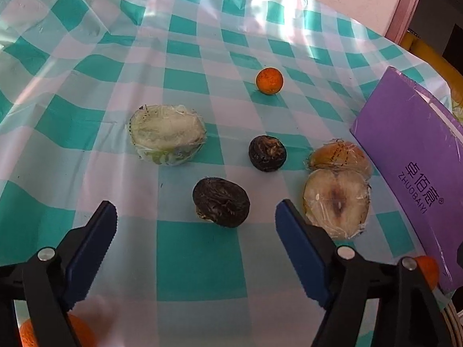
Give me the width of the small orange fruit at column 269, row 81, please. Use centimeters.
about 3.8 cm

Tell me the width of the dark round fruit at column 221, row 201 in the real world. Use centimeters.
about 3.8 cm

From where the camera stands, is the dark round fruit at column 221, row 201 or the small orange fruit at column 269, row 81 closer?
the dark round fruit

Find the depth of the purple-rimmed cardboard box at column 395, row 120. Use centimeters.
about 23.6 cm

